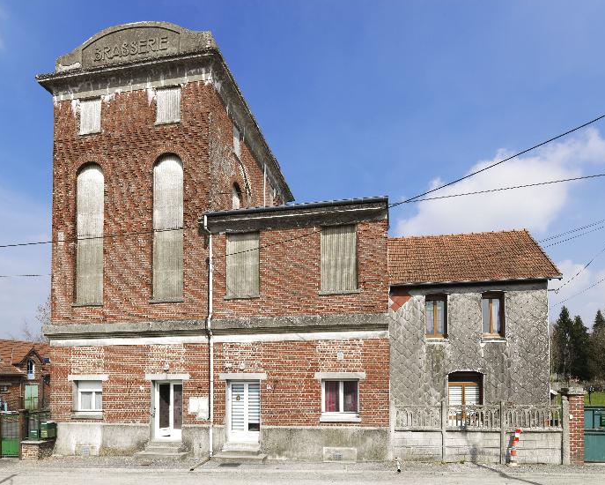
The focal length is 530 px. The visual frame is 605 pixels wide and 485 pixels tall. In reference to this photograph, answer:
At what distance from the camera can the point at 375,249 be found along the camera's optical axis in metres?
16.6

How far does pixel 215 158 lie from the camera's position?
18.6 metres

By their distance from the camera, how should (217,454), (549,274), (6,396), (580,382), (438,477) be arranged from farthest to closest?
(580,382), (6,396), (549,274), (217,454), (438,477)

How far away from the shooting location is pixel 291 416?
16386 millimetres

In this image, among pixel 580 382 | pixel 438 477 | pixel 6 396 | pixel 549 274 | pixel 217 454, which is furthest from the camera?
pixel 580 382

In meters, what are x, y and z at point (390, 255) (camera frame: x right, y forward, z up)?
(3.71, 22.56, -0.54)

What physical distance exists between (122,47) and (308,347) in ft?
40.8

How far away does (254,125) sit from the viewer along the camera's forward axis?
23.4 metres

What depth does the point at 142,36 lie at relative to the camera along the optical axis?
1879 centimetres

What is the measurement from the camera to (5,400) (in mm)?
37858

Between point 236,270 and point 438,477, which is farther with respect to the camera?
point 236,270

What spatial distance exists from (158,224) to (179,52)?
6.01 m

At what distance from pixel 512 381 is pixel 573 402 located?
487cm

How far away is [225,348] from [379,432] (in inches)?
212

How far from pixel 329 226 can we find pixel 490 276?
7.29m

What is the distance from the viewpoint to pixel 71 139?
19148 mm

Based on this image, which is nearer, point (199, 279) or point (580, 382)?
point (199, 279)

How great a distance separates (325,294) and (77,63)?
40.6ft

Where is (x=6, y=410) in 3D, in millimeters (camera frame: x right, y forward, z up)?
(-20519, 36718, -11629)

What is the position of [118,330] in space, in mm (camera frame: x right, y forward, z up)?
(-6162, 17750, -2931)

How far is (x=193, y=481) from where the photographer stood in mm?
13814

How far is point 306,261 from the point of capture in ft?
56.0

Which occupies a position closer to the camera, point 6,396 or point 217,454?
point 217,454
